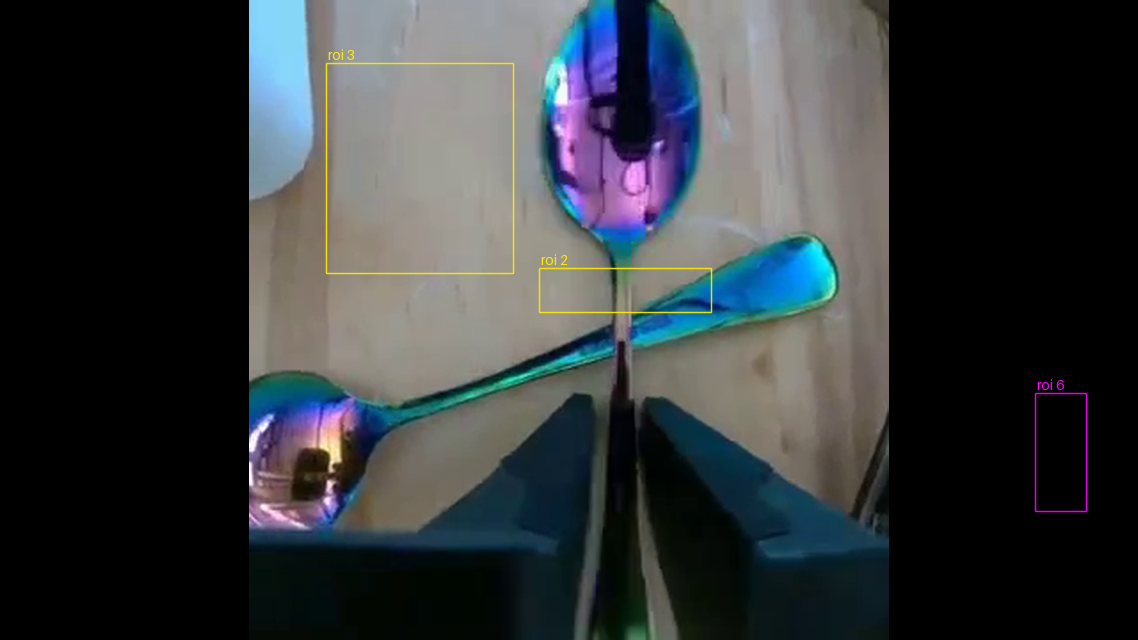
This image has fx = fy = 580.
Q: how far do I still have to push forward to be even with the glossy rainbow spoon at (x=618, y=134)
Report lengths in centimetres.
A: 2.1
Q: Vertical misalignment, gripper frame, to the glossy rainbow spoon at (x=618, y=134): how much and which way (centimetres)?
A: 5.2 up
